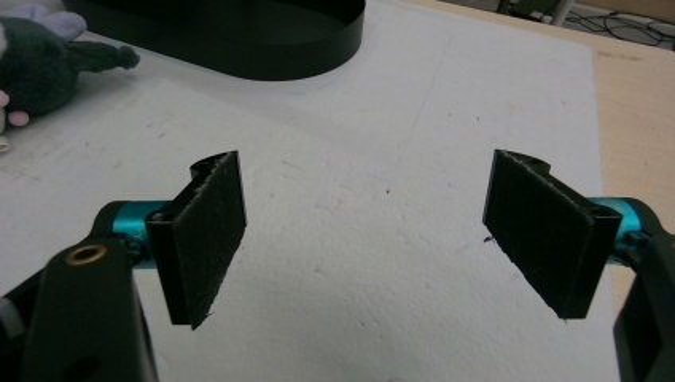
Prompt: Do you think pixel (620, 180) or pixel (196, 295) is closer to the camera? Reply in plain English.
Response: In the comparison between pixel (620, 180) and pixel (196, 295), the closer to the camera is pixel (196, 295).

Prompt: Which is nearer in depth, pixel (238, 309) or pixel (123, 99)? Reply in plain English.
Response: Of pixel (238, 309) and pixel (123, 99), the lower depth value goes to pixel (238, 309).

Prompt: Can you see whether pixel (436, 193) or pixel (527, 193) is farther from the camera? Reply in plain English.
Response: Of pixel (436, 193) and pixel (527, 193), the more distant from the viewpoint is pixel (436, 193).

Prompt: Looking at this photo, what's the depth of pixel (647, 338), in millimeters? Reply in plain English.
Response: The distance from the camera to pixel (647, 338) is 64mm.

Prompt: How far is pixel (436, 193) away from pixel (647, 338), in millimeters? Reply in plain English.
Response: The real-world distance between pixel (436, 193) and pixel (647, 338) is approximately 139mm.

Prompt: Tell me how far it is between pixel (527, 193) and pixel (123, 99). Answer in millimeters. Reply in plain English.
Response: From pixel (527, 193) to pixel (123, 99) it is 263mm.

